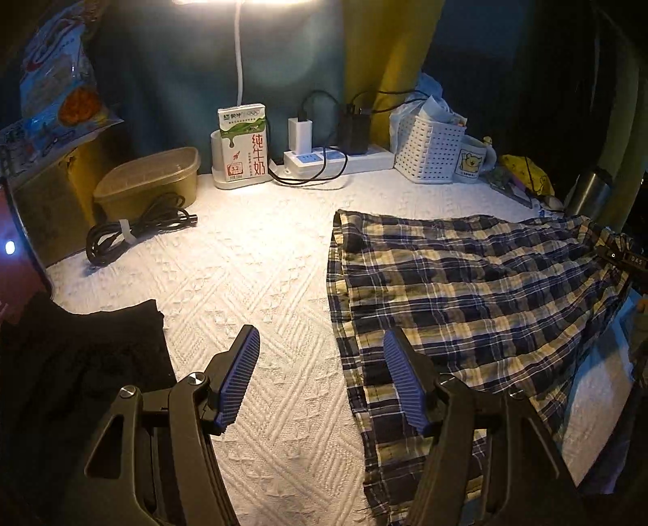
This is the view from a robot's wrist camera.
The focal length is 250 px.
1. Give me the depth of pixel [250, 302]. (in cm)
The camera is 20.6 centimeters from pixel [250, 302].
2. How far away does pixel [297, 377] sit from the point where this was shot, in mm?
164 millimeters from the camera.
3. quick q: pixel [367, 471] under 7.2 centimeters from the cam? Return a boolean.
False
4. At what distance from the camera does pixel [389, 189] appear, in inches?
Pixel [389, 189] sits about 14.1 inches away.
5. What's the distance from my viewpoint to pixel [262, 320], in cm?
Pixel [262, 320] sits about 19.5 centimeters away.
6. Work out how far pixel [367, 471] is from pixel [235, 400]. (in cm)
~10.7 centimeters
